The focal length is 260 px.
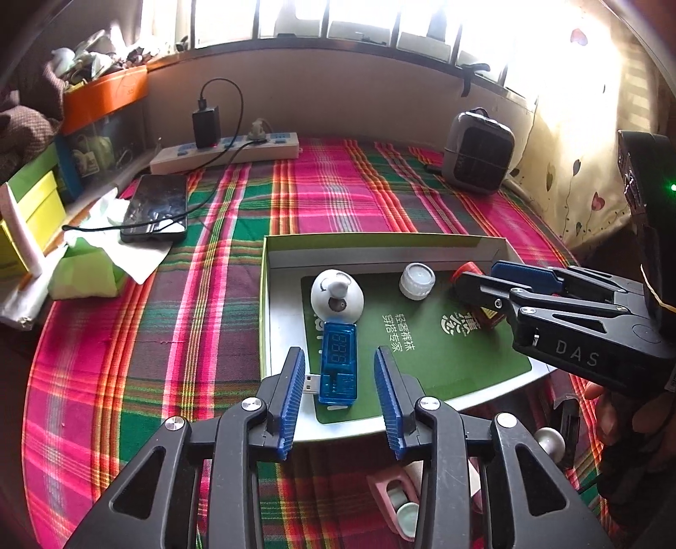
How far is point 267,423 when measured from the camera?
0.239 ft

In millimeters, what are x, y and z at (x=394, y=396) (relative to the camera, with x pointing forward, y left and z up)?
(84, -20, -38)

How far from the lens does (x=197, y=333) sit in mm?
170

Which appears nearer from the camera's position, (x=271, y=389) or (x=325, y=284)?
(x=271, y=389)

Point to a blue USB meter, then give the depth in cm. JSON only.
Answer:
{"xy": [337, 363], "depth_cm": 15.1}

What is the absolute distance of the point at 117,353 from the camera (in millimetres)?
145

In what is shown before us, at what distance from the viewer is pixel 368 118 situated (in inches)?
18.13

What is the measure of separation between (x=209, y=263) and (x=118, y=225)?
0.105m

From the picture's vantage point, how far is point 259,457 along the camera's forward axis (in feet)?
0.214

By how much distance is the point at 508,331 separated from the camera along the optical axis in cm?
19.8

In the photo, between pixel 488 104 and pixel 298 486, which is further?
pixel 488 104

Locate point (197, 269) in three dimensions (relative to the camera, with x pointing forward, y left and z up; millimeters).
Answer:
(208, 125, 16)

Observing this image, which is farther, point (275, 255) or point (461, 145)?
point (461, 145)

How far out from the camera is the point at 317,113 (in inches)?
17.50

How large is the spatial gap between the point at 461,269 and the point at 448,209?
0.156 metres

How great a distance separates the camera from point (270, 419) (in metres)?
0.073

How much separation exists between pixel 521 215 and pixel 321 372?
1.469ft

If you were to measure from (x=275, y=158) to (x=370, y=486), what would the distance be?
0.419 meters
